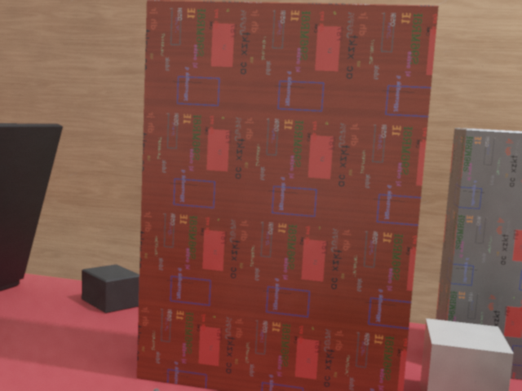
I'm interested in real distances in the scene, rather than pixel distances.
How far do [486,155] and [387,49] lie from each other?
144 millimetres

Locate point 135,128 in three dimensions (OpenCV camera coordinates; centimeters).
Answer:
(-19.4, -10.4, 91.6)

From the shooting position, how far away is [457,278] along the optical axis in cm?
49.1

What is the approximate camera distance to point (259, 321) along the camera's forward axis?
1.420ft

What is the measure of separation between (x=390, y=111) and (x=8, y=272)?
464 millimetres

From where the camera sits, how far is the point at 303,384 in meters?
0.432

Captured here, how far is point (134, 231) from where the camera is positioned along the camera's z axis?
93.8cm

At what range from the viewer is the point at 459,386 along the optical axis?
418 millimetres

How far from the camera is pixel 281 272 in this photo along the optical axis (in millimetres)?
425

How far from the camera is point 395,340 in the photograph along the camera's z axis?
1.362ft

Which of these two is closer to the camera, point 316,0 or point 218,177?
point 218,177

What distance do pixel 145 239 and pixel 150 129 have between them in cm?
8.1

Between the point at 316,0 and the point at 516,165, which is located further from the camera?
the point at 316,0

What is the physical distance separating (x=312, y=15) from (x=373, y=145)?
9.7cm

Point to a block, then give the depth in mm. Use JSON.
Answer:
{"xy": [110, 287], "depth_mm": 597}

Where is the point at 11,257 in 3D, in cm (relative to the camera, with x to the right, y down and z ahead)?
(-27.1, 6.7, 64.2)

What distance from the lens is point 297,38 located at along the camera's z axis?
1.320 feet

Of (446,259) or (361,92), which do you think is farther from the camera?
(446,259)
